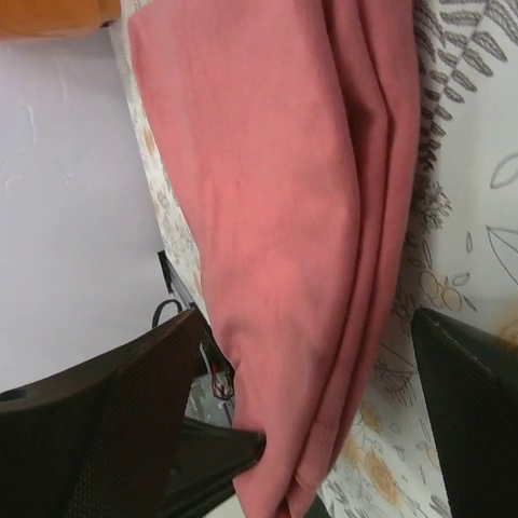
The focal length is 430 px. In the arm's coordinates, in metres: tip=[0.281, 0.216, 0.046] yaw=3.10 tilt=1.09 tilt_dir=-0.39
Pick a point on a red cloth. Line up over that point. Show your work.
Red cloth: at (282, 103)
Spot straight below the gripper: (306, 318)
Error right in the image ≈ -0.028 m
Error up in the image ≈ 0.067 m
Image right, in the arm's axes = (cos(yaw), sin(yaw)) = (cos(3.10), sin(3.10)) = (-0.999, 0.042)
Image up, in the arm's axes = (-sin(yaw), cos(yaw)) = (-0.042, -0.999)
Move = error right × image right + error up × image up = -0.028 × (-0.999, 0.042) + 0.067 × (-0.042, -0.999) = (0.025, -0.068) m
Goal = tip + move = (0.281, 0.216) + (0.025, -0.068) = (0.306, 0.148) m
Distance to move = √(0.025² + (-0.068)²) = 0.072 m
Lined up before the move (within 0.02 m)? 0.072 ≥ 0.02, so no
